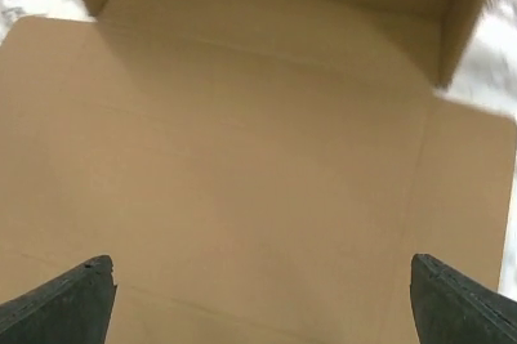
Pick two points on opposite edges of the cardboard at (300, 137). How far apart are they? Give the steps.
True size ≈ 36.9 cm
Endpoints: (3, 44), (507, 203)
Apparent size = √((507 − 3)² + (203 − 44)²) = 528 px
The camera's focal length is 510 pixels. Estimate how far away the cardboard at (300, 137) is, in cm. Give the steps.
Depth = focal length × true size / apparent size = 510 × 36.9 / 528 = 35.6 cm
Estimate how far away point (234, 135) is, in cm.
33.7
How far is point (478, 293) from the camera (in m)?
0.108
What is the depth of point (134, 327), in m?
0.296
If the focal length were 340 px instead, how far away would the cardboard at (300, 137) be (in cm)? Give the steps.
Depth = focal length × true size / apparent size = 340 × 36.9 / 528 = 23.8 cm
